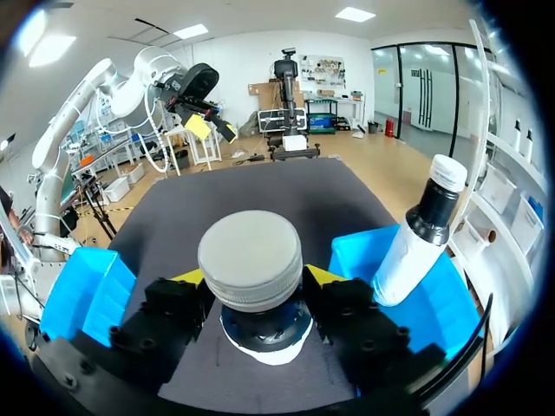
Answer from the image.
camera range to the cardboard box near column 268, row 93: 322.4 cm
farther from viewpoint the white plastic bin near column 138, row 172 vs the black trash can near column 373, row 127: The black trash can
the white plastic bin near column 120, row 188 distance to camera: 208.6 cm
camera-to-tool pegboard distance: 317.0 cm
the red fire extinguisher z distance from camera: 305.3 cm
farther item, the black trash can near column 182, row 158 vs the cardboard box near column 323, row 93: The cardboard box
